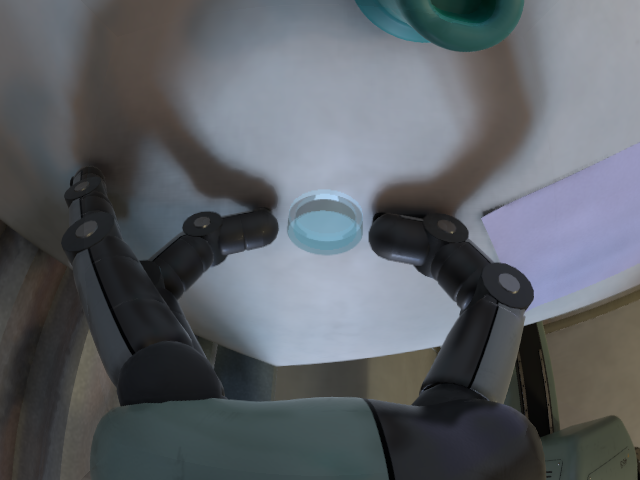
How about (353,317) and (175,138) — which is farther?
(353,317)

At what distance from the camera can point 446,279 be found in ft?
0.330

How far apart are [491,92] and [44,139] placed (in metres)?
0.177

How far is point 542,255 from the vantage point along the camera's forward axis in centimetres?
14.0

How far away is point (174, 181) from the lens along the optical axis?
0.369ft

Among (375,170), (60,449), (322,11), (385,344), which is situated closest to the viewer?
(322,11)

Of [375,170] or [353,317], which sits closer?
[375,170]

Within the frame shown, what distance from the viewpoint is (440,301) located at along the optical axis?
0.190 meters

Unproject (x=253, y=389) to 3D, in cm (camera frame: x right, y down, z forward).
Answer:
(-9.8, 22.0, 39.7)

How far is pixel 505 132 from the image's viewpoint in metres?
0.084

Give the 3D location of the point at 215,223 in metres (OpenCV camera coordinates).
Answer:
(-0.039, -0.006, 0.107)

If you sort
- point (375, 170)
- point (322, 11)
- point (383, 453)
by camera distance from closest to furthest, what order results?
point (383, 453) < point (322, 11) < point (375, 170)

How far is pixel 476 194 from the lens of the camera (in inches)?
4.31

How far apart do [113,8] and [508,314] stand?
0.147m

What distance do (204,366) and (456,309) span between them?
200 millimetres

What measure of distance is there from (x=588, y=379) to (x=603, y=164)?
2487mm

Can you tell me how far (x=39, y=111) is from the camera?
7.7 centimetres

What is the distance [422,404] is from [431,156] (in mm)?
78

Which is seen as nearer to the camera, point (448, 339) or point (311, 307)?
point (448, 339)

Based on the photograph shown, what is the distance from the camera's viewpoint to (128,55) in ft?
0.221

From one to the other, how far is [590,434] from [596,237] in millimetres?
511

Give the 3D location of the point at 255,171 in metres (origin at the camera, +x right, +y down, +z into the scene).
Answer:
(-0.024, -0.025, 0.108)

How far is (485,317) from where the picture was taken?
0.075 m
